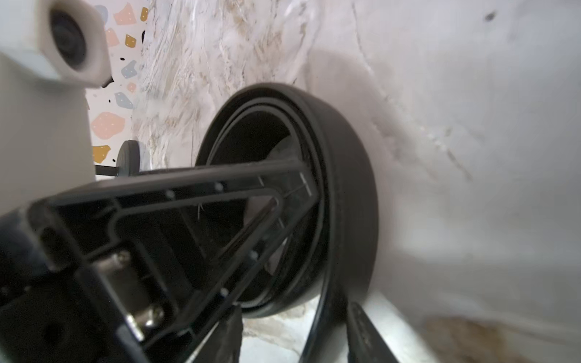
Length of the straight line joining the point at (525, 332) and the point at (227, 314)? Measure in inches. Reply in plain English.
The distance separating the point at (525, 332) and the point at (227, 314) is roughly 4 inches.

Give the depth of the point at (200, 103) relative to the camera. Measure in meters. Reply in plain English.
The point at (200, 103) lies at roughly 0.26 meters from the camera.

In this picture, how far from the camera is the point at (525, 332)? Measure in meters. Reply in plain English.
The z-distance from the camera to the point at (525, 332) is 0.07 meters.

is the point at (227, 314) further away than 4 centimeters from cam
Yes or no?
Yes

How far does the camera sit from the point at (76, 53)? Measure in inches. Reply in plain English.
The camera sees the point at (76, 53) at a depth of 3 inches.

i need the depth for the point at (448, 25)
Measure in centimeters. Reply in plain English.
The point at (448, 25) sits 9 centimeters from the camera.

